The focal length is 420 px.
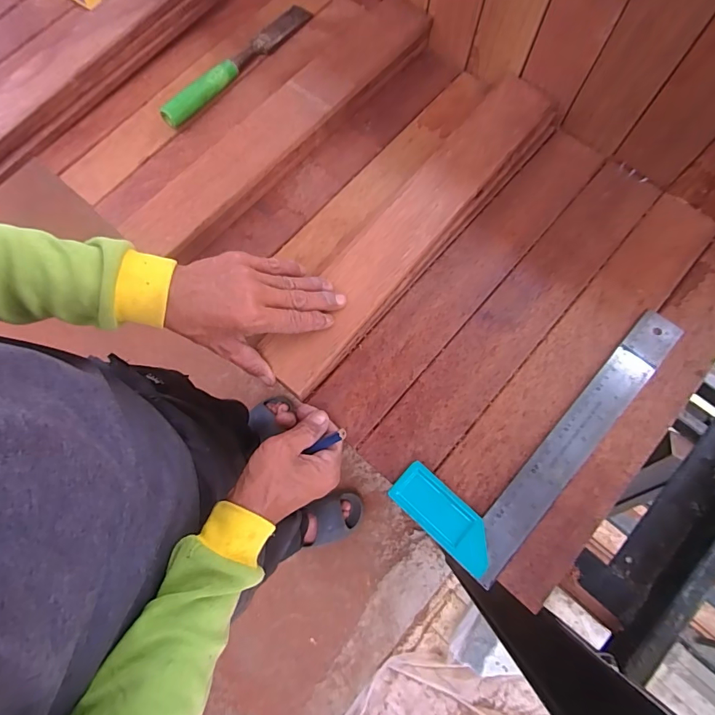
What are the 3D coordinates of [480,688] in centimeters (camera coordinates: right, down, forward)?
(29.5, 79.5, 101.9)

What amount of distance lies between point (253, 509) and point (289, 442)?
0.057m

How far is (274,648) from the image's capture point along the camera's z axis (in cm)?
108.5

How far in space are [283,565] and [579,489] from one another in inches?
38.60

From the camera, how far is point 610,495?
368mm

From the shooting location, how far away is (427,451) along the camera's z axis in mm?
387

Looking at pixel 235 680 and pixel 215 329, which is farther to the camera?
pixel 235 680

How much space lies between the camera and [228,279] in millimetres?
345

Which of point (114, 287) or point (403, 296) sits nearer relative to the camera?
point (114, 287)

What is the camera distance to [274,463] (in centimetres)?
33.6

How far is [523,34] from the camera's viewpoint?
444 millimetres

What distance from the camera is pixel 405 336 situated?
422 mm

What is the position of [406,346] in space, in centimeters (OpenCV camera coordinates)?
(4.8, -1.1, 42.0)

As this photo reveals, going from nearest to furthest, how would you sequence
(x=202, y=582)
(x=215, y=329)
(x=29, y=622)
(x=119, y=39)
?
(x=29, y=622) → (x=202, y=582) → (x=215, y=329) → (x=119, y=39)

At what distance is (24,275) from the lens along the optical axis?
0.300 m

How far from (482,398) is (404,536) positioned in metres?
0.851

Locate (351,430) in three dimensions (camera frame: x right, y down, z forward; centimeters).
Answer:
(-0.6, 6.8, 39.5)

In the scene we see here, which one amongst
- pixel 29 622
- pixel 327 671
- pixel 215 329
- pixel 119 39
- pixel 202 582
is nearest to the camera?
pixel 29 622

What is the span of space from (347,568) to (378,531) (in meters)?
0.122

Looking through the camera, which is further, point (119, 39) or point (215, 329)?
point (119, 39)

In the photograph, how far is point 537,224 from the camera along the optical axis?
17.71 inches

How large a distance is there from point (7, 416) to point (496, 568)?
0.354m

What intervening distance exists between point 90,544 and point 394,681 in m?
1.092
